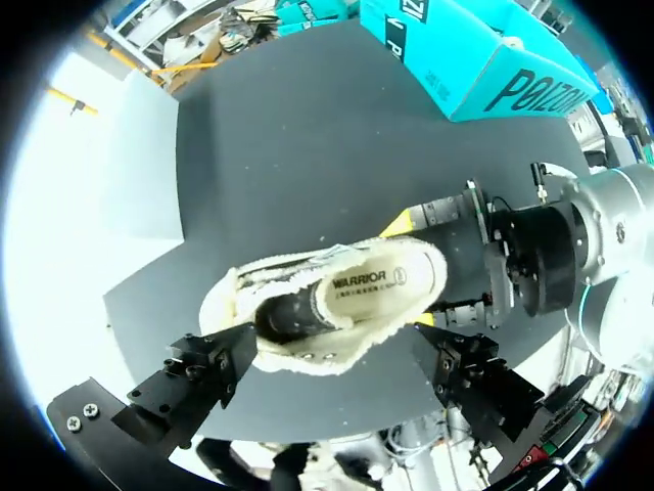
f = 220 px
- please estimate depth for the pale printed insole at [368, 286]
(Unit: cm)
- roughly 20.2 cm
- From where this photo was taken, how far away is the point at [465, 255]? (Unit: cm)
- roughly 21.8 cm
- I want to know how far the point at [239, 179] is from the camera. (Unit: cm)
- roughly 24.3 cm
- How far away does the point at [502, 199] sit from the point where this was shot? (Unit: cm)
- roughly 21.3 cm
- What's the depth of the point at [374, 226] in this frame? (Unit: cm)
- roughly 22.8 cm
- Say which is more distant from the camera: the point at [376, 213] or the point at [214, 372].
- the point at [376, 213]
- depth from camera for the point at [164, 248]
(Unit: cm)
- roughly 23.2 cm
